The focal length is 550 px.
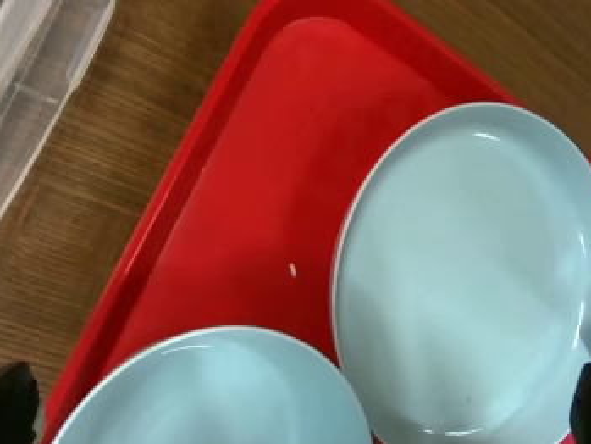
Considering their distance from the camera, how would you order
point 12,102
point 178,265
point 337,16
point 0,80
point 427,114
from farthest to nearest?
point 427,114
point 337,16
point 178,265
point 12,102
point 0,80

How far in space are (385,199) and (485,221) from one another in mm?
65

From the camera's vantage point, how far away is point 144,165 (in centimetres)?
22.8

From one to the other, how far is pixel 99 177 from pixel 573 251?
0.260m

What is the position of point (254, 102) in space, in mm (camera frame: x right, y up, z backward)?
(-18, 53, -243)

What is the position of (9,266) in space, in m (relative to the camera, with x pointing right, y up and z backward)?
(-0.107, -0.017, -0.209)

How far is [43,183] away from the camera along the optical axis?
213mm

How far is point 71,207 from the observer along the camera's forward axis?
21.7 cm

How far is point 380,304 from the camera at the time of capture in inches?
10.61

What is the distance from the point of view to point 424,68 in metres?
0.275

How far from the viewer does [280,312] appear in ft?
0.819

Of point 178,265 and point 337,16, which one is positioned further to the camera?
point 337,16

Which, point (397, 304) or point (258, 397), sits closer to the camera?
point (258, 397)

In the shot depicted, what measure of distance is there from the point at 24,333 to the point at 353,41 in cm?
19.1

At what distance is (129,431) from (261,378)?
57 millimetres

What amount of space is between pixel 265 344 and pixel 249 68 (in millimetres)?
117

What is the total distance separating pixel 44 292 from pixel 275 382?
10.1 centimetres

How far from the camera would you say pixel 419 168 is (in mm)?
277

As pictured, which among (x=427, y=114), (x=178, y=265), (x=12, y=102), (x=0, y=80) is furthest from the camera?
(x=427, y=114)

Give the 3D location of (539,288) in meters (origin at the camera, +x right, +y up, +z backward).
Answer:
(0.140, -0.038, -0.311)

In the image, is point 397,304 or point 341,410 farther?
point 397,304

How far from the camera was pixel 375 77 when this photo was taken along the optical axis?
0.267 metres

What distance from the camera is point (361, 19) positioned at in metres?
0.259
